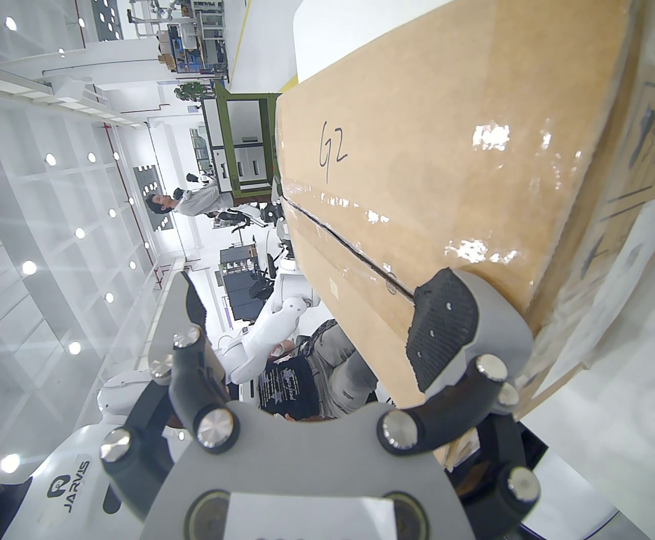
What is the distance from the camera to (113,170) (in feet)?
19.32

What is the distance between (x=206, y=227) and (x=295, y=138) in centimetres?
647.2

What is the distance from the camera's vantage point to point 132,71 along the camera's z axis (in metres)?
4.95

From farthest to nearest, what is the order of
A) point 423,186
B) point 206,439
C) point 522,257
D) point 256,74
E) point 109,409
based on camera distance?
point 256,74, point 109,409, point 423,186, point 522,257, point 206,439

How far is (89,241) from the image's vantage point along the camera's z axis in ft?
16.22

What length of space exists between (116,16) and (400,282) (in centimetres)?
824.9

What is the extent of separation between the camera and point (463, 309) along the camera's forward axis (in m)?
0.08

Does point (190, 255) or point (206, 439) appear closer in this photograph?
point (206, 439)

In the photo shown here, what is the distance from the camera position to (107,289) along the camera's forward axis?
5162 millimetres

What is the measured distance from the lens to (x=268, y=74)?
2884 millimetres

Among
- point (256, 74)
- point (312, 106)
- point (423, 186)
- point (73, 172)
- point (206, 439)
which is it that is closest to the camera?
point (206, 439)

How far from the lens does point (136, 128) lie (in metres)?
5.83

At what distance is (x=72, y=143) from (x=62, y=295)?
325.2 cm

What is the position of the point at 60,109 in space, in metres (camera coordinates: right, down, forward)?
(-5.347, -3.246, 4.597)

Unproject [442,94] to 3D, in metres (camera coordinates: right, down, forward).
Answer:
(0.046, -0.062, 0.084)

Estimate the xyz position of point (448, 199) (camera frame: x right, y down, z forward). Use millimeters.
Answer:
(52, -26, 96)

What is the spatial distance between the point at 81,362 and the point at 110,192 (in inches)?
153.87

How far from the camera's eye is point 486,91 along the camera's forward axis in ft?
0.23

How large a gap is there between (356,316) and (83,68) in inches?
315.36

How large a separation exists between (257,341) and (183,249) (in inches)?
258.74

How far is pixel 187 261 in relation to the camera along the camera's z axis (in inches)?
248.10

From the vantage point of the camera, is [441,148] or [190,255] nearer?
[441,148]

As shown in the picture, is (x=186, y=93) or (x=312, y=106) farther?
(x=186, y=93)
